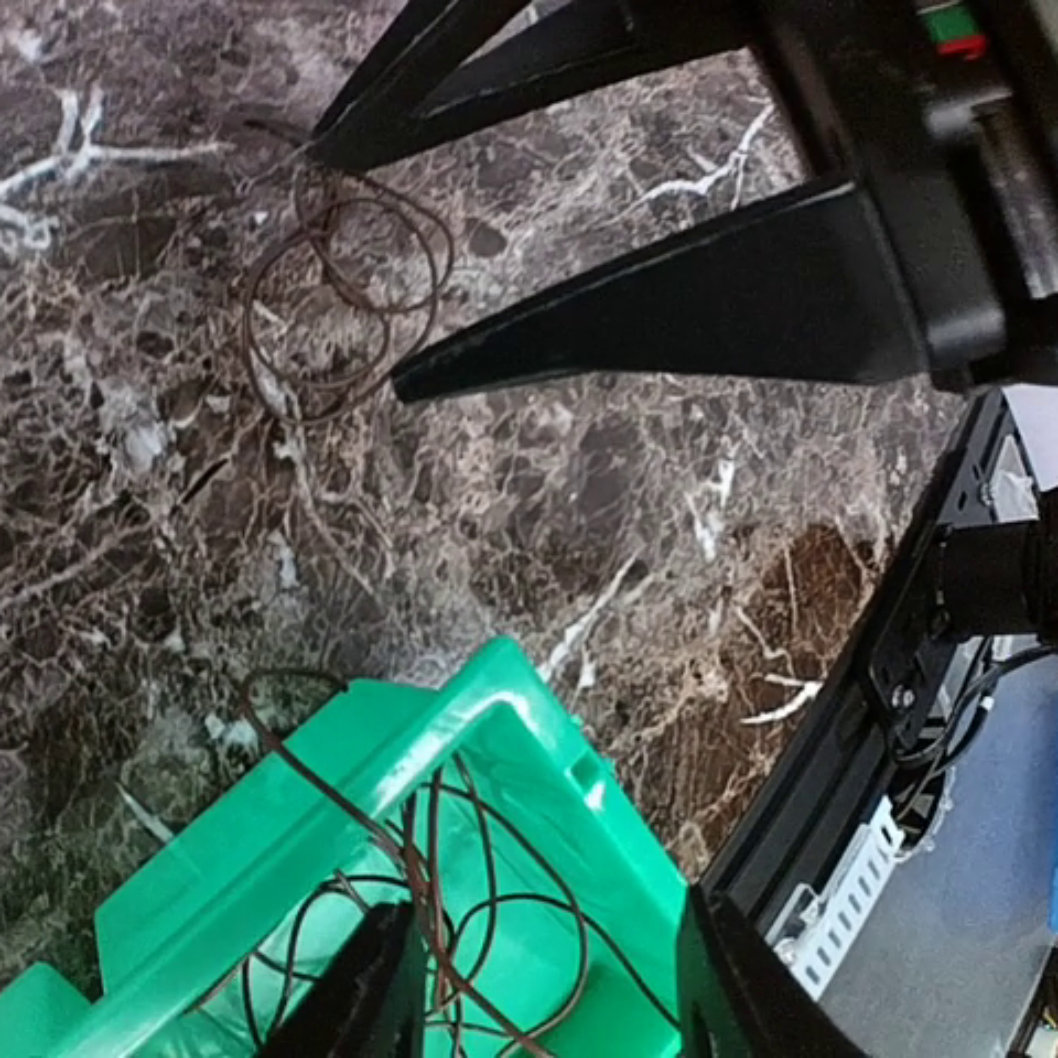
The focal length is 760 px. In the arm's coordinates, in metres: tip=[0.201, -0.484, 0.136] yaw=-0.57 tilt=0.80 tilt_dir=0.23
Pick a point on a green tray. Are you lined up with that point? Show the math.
Green tray: at (276, 865)
Spot straight below the gripper: (287, 779)
Gap right in the image: about -0.026 m
Gap up in the image: about 0.001 m
Image right, in the arm's axes = (cos(yaw), sin(yaw)) = (cos(-0.57), sin(-0.57)) = (0.842, -0.540)
Image up, in the arm's axes = (-sin(yaw), cos(yaw)) = (0.540, 0.842)
Move = gap right * image right + gap up * image up = -0.026 * (0.842, -0.540) + 0.001 * (0.540, 0.842) = (-0.021, 0.015) m
Target = tip + move = (0.201, -0.484) + (-0.021, 0.015) = (0.180, -0.469) m
Length of the move = sqrt((-0.021)^2 + 0.015^2) = 0.026 m
Lined up (within 0.02 m)? 0.026 >= 0.02, so no
